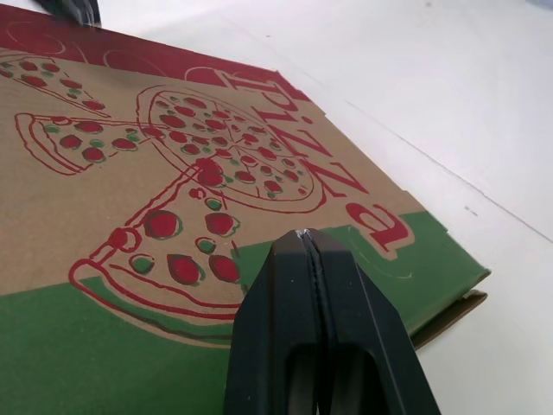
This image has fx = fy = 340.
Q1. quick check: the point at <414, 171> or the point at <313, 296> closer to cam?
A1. The point at <313, 296>.

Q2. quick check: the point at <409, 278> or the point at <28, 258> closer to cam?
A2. The point at <28, 258>.

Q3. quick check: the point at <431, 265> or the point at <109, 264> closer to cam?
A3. The point at <109, 264>.

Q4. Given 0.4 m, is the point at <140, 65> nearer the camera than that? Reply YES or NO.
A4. YES.

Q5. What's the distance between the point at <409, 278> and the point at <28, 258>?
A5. 0.128 m.

